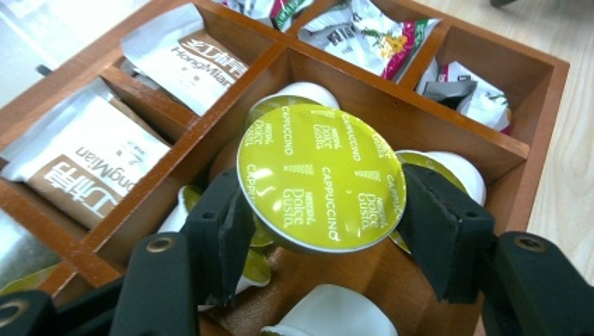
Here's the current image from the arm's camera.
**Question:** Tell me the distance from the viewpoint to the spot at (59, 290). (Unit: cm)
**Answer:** Estimated at 9.8 cm.

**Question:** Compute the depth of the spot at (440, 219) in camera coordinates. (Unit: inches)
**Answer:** About 3.0 in.

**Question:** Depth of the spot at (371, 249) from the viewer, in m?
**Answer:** Roughly 0.156 m from the viewpoint.

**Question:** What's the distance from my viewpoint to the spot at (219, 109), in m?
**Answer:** Approximately 0.132 m.

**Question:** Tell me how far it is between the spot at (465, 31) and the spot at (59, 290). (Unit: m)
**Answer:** About 0.210 m, straight-line.

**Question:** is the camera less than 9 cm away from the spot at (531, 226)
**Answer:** no

